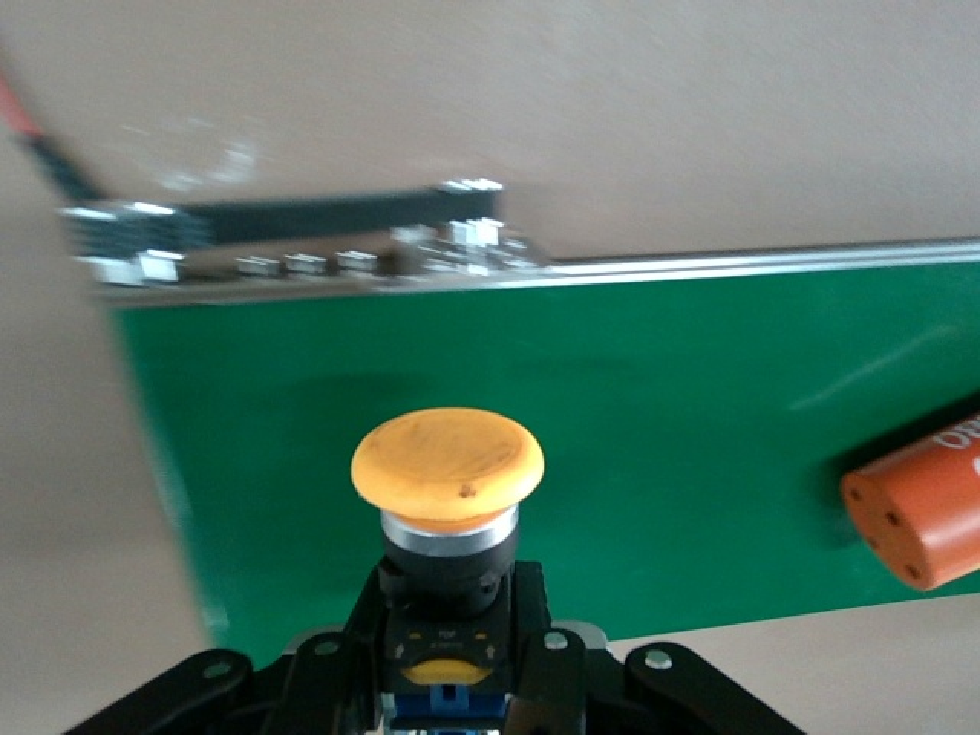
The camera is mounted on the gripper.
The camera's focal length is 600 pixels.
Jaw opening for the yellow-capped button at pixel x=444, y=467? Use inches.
1.5 inches

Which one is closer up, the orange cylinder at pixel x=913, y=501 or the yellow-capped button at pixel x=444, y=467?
The yellow-capped button

